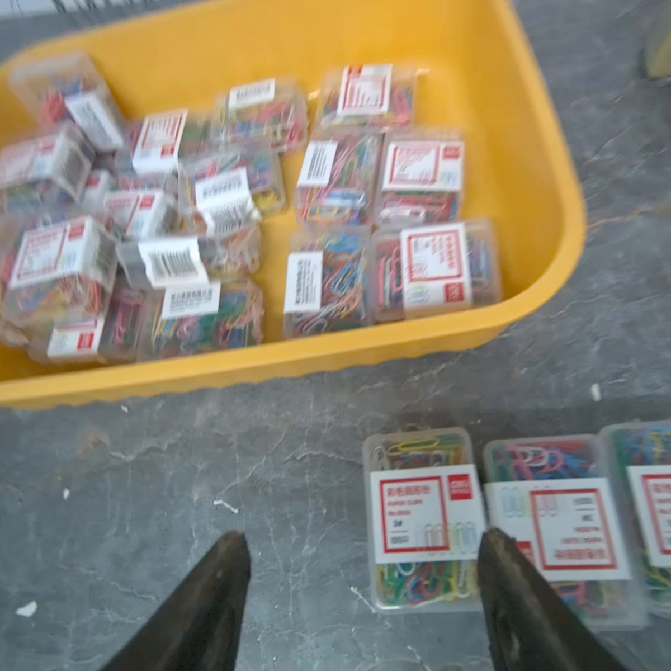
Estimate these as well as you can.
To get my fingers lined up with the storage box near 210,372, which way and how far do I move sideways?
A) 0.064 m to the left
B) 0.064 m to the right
A
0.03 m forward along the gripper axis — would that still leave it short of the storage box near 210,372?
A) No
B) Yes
B
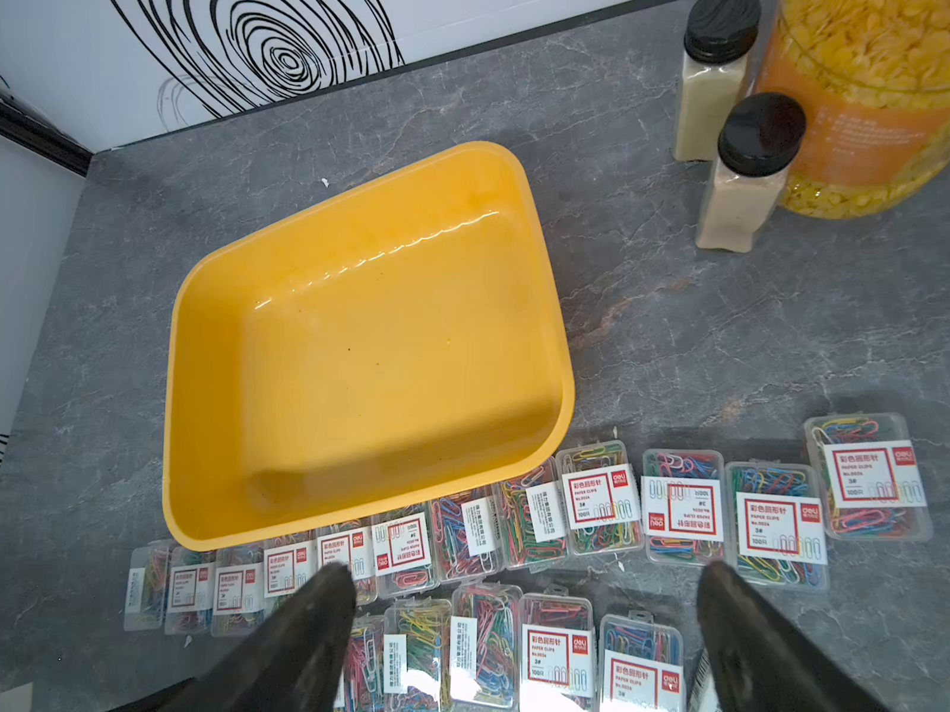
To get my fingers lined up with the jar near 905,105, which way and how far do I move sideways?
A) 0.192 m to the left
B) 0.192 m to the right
B
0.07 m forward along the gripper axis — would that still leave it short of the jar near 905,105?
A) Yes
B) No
A
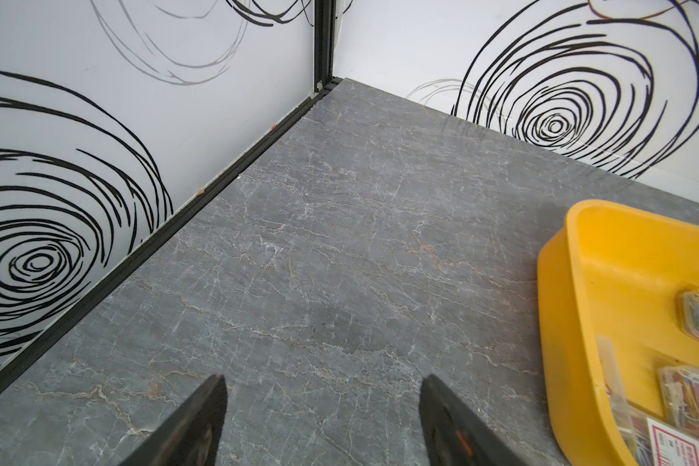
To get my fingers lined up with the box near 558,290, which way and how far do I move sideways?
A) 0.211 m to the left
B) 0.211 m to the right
B
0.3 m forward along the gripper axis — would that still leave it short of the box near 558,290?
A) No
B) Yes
A
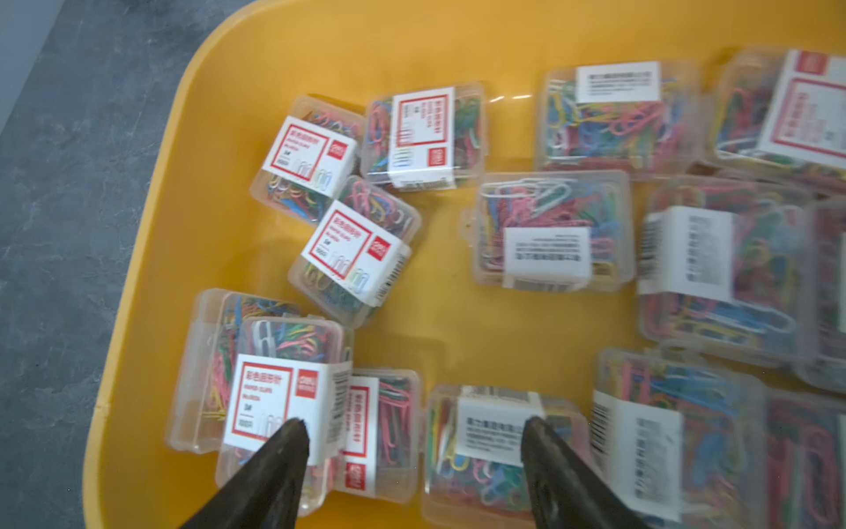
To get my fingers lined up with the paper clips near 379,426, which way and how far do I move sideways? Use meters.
0.017 m to the left
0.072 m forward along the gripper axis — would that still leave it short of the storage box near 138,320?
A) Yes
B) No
B
